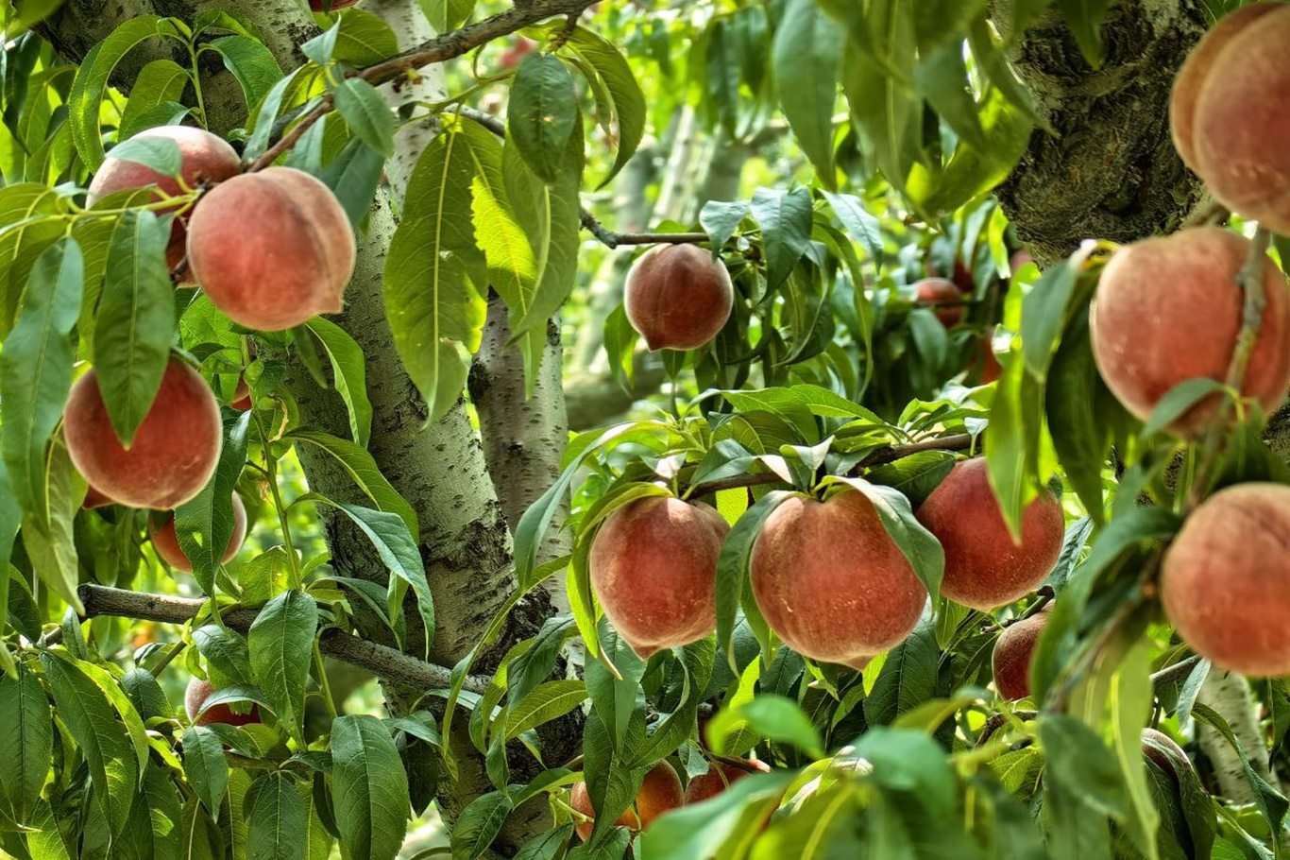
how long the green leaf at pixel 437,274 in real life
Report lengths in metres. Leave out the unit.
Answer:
0.118
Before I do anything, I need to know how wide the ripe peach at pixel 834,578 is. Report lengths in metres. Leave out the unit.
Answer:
0.074
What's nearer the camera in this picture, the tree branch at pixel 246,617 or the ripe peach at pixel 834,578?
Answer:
ripe peach
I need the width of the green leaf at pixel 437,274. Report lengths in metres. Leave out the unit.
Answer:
0.041
